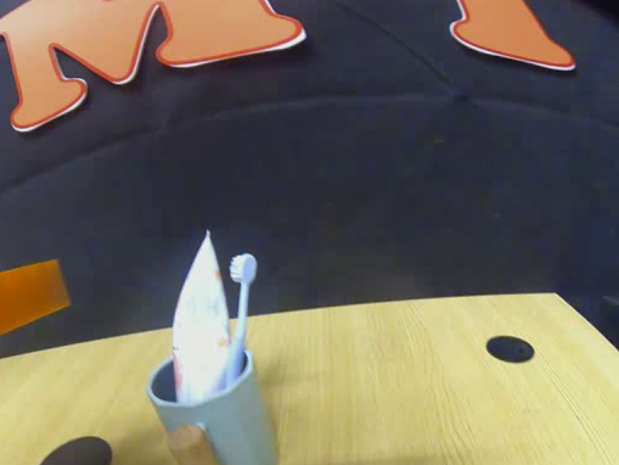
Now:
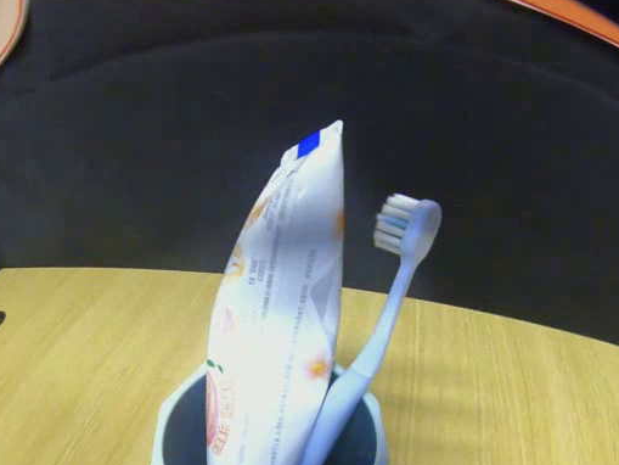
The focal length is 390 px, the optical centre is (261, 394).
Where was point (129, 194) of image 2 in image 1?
[52, 290]
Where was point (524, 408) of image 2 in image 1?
[338, 357]
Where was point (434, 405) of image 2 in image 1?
[267, 372]
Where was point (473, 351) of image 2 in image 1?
[296, 336]
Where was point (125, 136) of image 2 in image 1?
[42, 248]
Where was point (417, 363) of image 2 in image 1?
[255, 353]
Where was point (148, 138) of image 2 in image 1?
[57, 247]
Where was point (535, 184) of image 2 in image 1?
[303, 210]
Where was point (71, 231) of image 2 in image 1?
[15, 325]
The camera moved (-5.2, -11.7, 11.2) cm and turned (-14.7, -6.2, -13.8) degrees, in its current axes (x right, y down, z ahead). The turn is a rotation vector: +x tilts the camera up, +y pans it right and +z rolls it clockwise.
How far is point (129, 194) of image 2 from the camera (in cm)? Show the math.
Match in image 1: (52, 290)
Lens distortion: too large to triangulate
Depth by eye ≈ 31.3 cm
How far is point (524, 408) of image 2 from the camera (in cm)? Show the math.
Match in image 1: (338, 357)
Lens distortion: too large to triangulate
Depth by eye ≈ 22.6 cm
